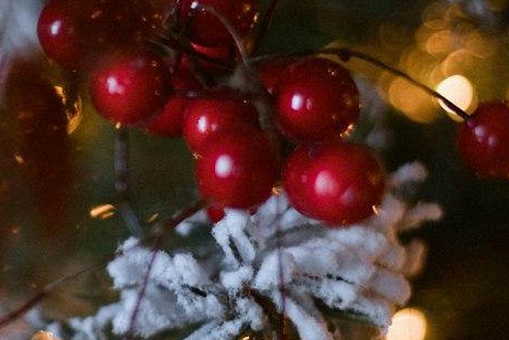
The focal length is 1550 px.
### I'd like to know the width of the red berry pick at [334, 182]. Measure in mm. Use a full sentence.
A gripper closing on the red berry pick at [334, 182] needs an opening of about 12 mm.

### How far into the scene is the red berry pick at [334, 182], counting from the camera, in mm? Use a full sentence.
The red berry pick at [334, 182] sits 211 mm from the camera.

